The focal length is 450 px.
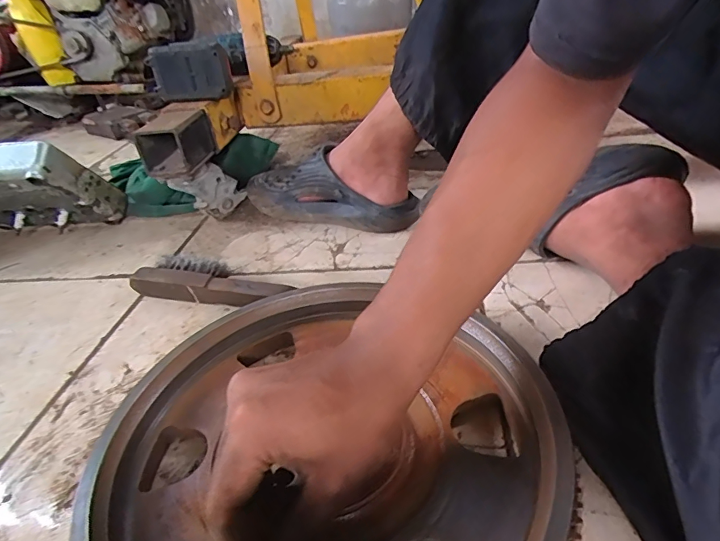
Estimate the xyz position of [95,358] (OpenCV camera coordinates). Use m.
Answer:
(-0.271, 0.090, 0.461)

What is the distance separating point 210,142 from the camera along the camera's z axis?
67.1 centimetres

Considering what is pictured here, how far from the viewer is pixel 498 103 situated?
1.051 feet

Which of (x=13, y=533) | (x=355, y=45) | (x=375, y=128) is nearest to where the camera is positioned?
(x=13, y=533)

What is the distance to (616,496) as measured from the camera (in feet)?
0.950

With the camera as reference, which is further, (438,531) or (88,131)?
(88,131)

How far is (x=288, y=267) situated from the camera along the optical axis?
1.888ft

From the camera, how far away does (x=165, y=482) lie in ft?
1.098

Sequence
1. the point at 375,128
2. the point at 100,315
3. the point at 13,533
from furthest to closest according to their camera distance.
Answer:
the point at 375,128, the point at 100,315, the point at 13,533

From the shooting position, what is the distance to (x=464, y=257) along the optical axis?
0.285 meters

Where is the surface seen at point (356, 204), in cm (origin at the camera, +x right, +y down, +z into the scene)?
(-0.5, -9.0, 61.3)

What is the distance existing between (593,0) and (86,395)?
49.9 cm

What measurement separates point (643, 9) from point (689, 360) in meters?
0.215

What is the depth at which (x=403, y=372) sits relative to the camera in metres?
0.255

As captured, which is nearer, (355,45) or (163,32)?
(355,45)

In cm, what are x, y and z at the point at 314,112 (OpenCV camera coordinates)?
(-7.5, -26.4, 75.1)

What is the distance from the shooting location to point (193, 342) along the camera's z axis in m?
0.391

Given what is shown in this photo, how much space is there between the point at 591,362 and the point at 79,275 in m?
0.613

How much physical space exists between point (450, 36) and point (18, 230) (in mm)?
694

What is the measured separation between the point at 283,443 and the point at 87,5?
142.7 cm

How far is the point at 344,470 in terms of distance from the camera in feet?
0.761

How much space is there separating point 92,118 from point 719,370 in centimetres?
136.6

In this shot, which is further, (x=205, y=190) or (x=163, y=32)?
(x=163, y=32)
